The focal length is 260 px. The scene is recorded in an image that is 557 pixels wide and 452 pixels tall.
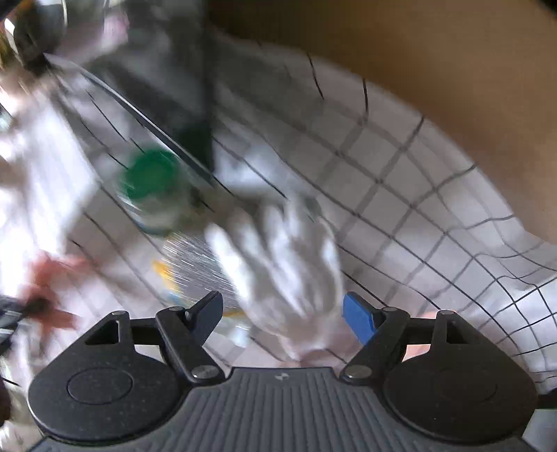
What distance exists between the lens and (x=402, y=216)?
243 mm

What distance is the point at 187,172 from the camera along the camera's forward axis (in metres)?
0.246

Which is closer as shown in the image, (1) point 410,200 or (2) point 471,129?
(2) point 471,129

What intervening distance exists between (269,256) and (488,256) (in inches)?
8.90

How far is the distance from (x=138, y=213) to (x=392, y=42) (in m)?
0.275

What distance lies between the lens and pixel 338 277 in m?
0.240

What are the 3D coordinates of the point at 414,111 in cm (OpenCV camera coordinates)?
(9.4, -8.9, 15.2)

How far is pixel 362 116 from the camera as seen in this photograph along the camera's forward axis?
0.665 feet

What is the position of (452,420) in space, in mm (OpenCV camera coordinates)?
(35, 37, 34)

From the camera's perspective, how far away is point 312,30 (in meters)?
0.178

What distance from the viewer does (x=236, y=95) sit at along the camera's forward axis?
0.870ft

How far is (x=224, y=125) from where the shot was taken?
29.0 cm

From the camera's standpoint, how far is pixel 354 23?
0.498 feet

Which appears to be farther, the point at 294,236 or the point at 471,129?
the point at 294,236

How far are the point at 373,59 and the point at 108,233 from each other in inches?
13.75

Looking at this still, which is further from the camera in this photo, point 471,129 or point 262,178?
point 262,178

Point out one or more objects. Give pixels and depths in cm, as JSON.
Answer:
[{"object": "white glove", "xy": [289, 257], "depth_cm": 23.2}, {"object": "wooden wall", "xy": [400, 52], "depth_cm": 15.0}]

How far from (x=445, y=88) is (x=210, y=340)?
31.9 centimetres
